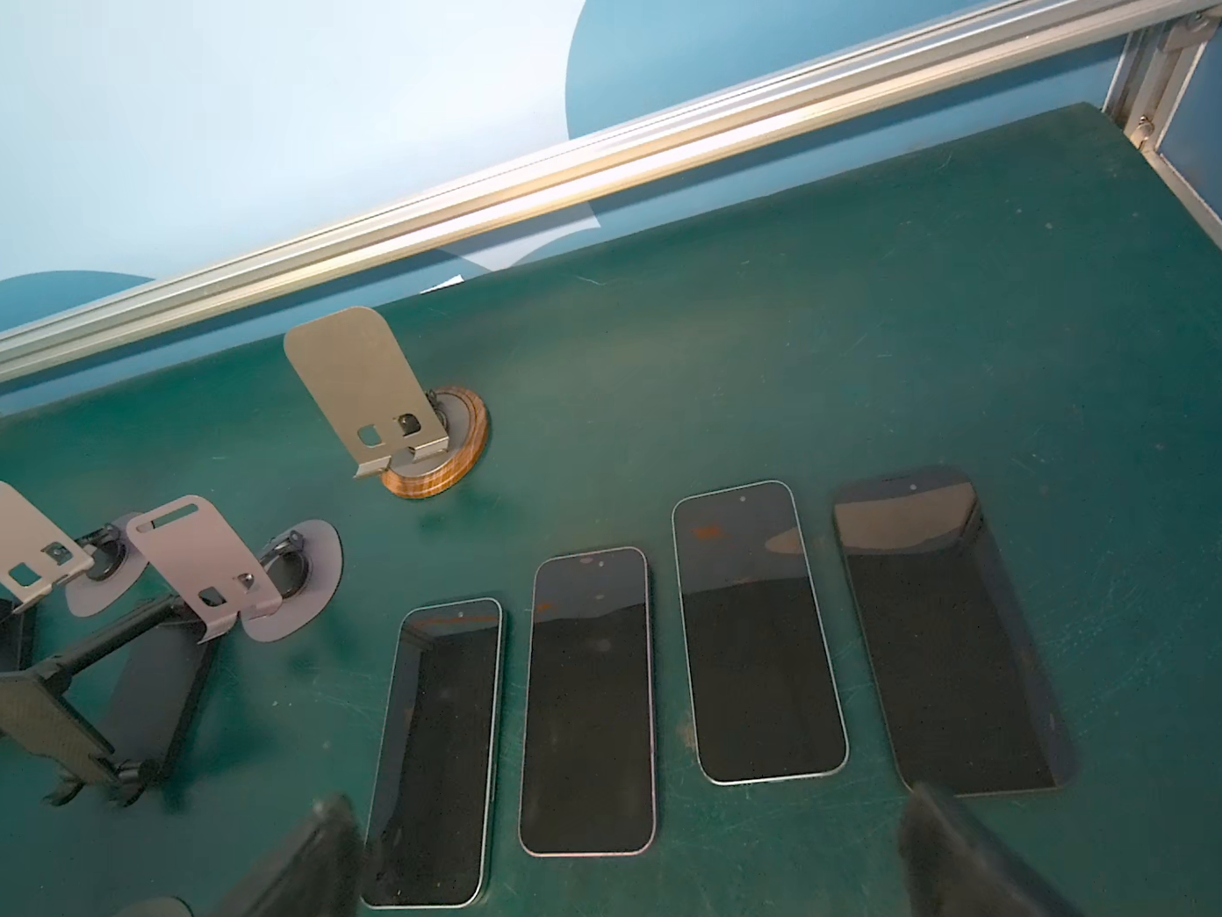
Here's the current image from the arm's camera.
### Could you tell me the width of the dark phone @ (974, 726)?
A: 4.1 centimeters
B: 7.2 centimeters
B

